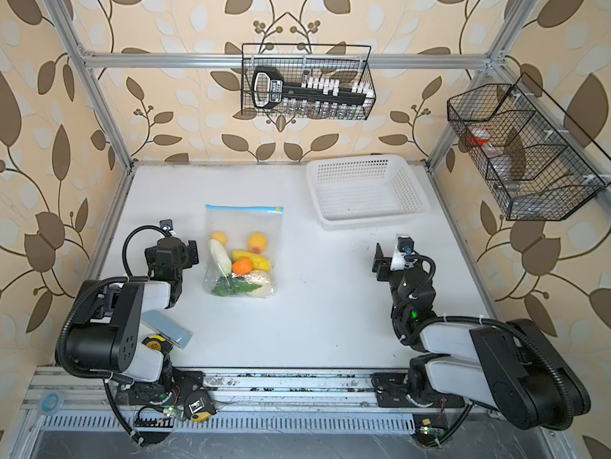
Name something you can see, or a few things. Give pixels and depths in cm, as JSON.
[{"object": "black socket tool set", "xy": [270, 89], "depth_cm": 85.6}, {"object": "grey blue flat plate", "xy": [160, 323], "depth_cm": 85.4}, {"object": "red capped item in basket", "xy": [481, 136], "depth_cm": 82.0}]
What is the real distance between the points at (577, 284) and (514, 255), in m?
0.18
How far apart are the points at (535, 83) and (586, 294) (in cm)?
48.9
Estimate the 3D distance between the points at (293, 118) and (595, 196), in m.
0.78
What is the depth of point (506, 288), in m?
0.88
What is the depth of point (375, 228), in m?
1.04
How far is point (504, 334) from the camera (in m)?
0.49
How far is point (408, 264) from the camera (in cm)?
74.7
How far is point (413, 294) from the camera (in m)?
0.66
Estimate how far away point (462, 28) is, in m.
0.88
